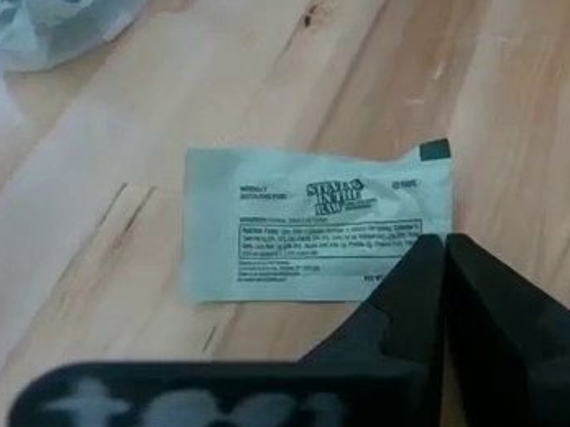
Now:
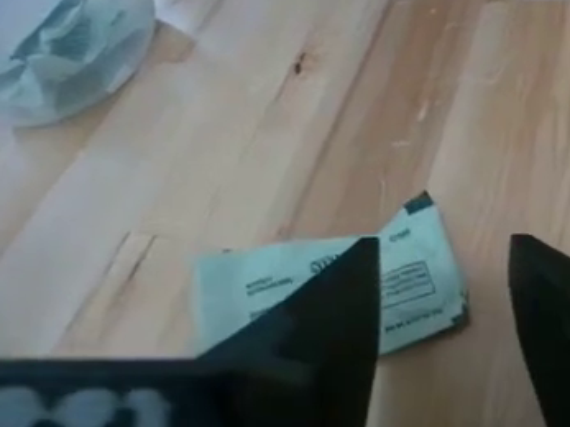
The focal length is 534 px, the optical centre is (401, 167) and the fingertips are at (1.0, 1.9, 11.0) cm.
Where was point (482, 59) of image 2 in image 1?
[502, 19]
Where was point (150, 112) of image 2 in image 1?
[149, 62]
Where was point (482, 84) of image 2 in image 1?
[501, 44]
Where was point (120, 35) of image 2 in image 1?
out of view
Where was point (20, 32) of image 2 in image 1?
out of view
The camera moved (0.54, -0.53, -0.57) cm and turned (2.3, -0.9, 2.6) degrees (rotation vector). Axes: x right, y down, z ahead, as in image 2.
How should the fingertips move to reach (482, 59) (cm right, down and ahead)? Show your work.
In image 1: (502, 19)
Lens distortion: small
Without the rotation = (502, 19) rotated by (-2.3, 0.9, -2.6) degrees = (503, 37)
Shift in y = 37 - 59 = -22 px
Pixels from centre = 37 - 167 = -130 px
Depth = (focal length * move down - pixels from centre * move ahead) / shift = (534 * (-0.53) - (-130) * (-0.57)) / (-22) = (-283.02 - 74.1) / (-22) = -357.12 / (-22) = 16.2 cm
Right of the camera = (x - centre x) * depth / focal length = (482 - 401) * 16.2 / 534 = 2.5 cm
Down from the camera = (y - centre y) * depth / focal length = (59 - 167) * 16.2 / 534 = -3.3 cm
From the fingertips = (right, down, depth) - fingertips = (2.5, -3.3, 16.2) - (1.0, 1.9, 11.0) = (1.5, -5.2, 5.2) cm
If I closed now, would that point be between the fingertips? no
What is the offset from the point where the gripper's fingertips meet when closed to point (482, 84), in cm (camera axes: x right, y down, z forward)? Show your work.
In image 1: (501, 44)
Lens distortion: small
Without the rotation = (501, 44) rotated by (-2.3, 0.9, -2.6) degrees = (504, 61)
Shift in y = 61 - 84 = -23 px
Pixels from centre = 61 - 167 = -106 px
Depth = (focal length * move down - pixels from centre * move ahead) / shift = (534 * (-0.53) - (-106) * (-0.57)) / (-23) = (-283.02 - 60.42) / (-23) = -343.44 / (-23) = 14.9 cm
Right of the camera = (x - centre x) * depth / focal length = (482 - 401) * 14.9 / 534 = 2.3 cm
Down from the camera = (y - centre y) * depth / focal length = (84 - 167) * 14.9 / 534 = -2.3 cm
From the fingertips = (right, down, depth) - fingertips = (2.3, -2.3, 14.9) - (1.0, 1.9, 11.0) = (1.3, -4.2, 3.9) cm
If I closed now, would that point be between the fingertips? no
